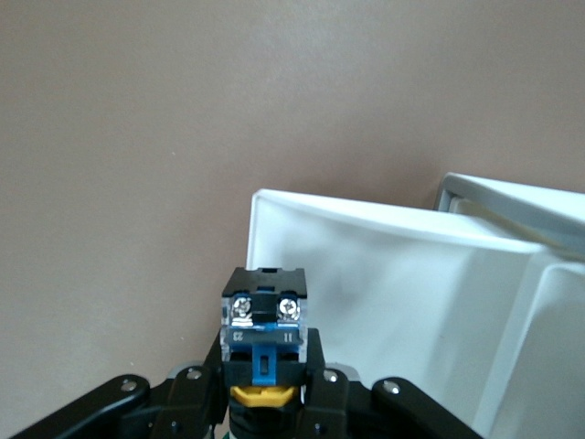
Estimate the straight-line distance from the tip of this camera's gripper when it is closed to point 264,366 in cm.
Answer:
4.3

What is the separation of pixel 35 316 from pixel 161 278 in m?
0.138

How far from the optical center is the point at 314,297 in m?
0.237

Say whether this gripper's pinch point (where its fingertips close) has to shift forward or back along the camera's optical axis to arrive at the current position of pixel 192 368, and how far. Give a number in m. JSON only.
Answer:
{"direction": "back", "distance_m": 0.042}

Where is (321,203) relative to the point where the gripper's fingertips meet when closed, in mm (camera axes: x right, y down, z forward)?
(25, -69, 29)

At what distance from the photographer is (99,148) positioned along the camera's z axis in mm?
292

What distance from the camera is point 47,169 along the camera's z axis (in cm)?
29.9

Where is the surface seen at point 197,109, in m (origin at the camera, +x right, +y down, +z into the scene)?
(-0.077, -0.088, 0.279)

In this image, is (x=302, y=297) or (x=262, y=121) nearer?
(x=302, y=297)

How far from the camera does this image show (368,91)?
26.8cm

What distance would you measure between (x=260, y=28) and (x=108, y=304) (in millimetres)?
277

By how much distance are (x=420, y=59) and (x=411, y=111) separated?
36mm

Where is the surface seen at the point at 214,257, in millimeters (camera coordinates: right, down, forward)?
(-71, 32, 313)

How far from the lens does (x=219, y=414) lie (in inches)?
4.96

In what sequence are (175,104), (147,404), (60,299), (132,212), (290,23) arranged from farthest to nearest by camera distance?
(60,299), (132,212), (175,104), (290,23), (147,404)

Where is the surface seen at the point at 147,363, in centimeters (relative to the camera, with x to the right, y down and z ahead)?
(-14.6, 14.1, 34.8)

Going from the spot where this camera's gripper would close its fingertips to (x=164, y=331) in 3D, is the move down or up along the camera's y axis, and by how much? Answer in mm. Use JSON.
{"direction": "down", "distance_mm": 46}

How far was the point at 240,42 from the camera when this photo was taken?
10.37 inches

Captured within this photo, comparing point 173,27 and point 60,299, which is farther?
point 60,299

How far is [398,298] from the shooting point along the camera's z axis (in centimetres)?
21.6

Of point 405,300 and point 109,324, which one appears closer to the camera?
point 405,300

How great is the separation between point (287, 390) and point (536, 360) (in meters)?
0.109

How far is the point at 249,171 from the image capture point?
0.290m

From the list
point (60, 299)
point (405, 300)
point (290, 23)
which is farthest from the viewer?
point (60, 299)

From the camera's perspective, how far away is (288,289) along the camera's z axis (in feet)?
0.415

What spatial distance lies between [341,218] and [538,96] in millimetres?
203

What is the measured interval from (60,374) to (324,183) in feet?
1.084
